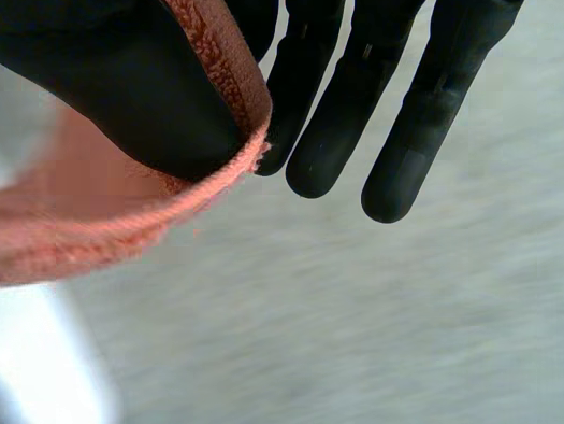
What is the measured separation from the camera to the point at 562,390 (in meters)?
0.655

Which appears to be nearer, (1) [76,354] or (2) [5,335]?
(2) [5,335]

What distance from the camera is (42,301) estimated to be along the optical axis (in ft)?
1.754

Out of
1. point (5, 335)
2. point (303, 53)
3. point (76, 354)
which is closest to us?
point (303, 53)

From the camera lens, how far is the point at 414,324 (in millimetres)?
630

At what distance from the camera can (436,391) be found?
64.8cm

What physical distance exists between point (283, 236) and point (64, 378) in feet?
1.111

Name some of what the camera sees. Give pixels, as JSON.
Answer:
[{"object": "orange towel", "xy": [208, 52]}]

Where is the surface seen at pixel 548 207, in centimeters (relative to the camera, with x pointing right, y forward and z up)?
(37.4, 61.2, 0.7)

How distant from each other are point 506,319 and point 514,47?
1.247ft

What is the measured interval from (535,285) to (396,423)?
0.289 meters

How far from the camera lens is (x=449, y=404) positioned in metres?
0.652

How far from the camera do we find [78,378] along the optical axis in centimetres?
55.1

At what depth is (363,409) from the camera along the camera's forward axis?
648mm

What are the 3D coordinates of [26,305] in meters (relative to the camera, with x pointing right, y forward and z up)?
(-0.314, 0.500, -0.114)

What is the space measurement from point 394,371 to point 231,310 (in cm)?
26.1

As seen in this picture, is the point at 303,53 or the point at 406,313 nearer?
the point at 303,53

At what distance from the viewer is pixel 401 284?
62.0cm
